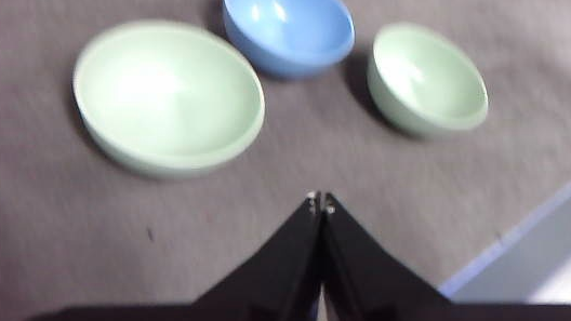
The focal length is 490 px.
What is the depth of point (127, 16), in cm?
47.1
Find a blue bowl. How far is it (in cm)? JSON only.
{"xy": [288, 17], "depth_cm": 54.4}
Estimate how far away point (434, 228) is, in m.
0.457
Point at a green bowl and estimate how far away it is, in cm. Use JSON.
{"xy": [169, 97], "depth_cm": 41.9}
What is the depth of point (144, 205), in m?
0.363
